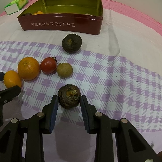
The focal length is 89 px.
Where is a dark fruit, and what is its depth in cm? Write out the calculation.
Pixel: (69, 96)
Opposite edges: (67, 84), (71, 108)
Size in pixels = √((71 − 67)² + (108 − 84)²) = 24 px
Real size ≈ 3.4 cm
Distance from the camera = focal length × real size / size in pixels = 89 × 3.4 / 24 = 12.6 cm
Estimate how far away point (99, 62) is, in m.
0.161
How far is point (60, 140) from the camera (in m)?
0.112
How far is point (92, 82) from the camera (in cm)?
14.6
